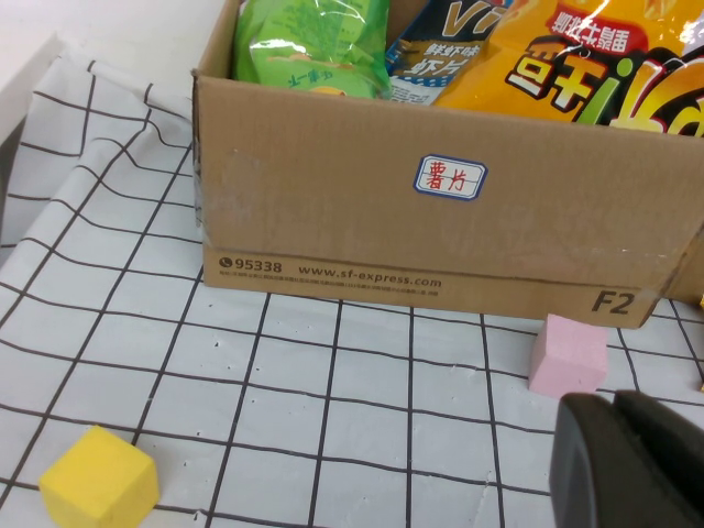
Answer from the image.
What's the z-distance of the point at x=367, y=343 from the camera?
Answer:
17.3 in.
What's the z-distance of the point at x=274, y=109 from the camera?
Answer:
14.3 in.
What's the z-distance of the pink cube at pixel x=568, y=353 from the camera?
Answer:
16.0 in.
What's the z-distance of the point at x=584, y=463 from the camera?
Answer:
3.7 in.
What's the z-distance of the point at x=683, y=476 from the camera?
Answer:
3.5 in.
